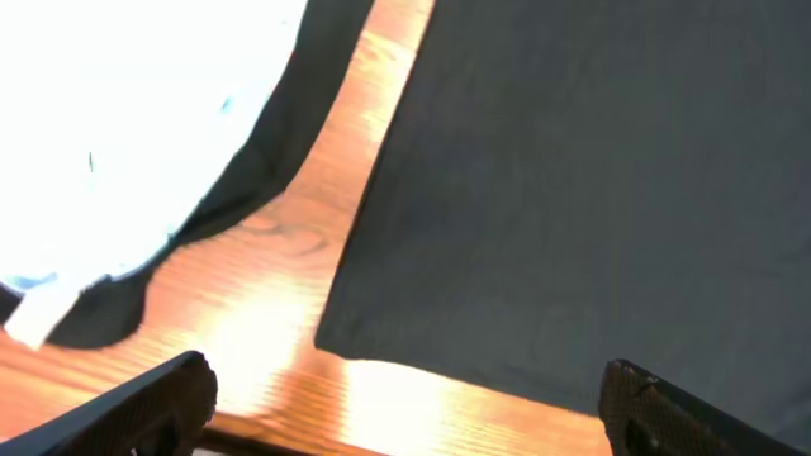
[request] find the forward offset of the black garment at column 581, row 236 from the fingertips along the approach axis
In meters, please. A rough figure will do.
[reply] Around 0.25 m to go.
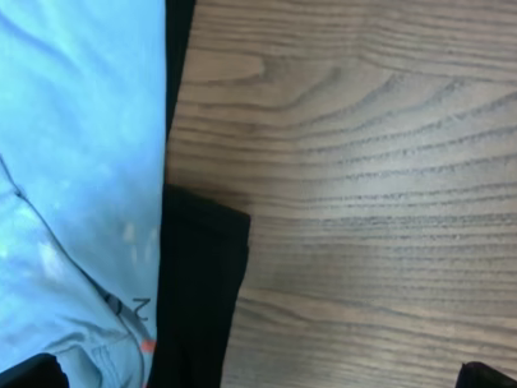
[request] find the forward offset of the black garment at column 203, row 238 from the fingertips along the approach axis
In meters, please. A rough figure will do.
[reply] Around 0.13 m to go.
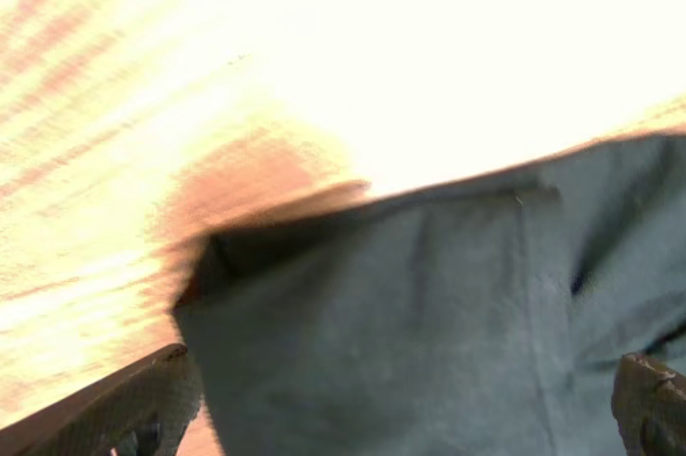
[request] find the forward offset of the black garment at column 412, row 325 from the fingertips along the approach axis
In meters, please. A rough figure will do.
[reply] Around 0.09 m to go.
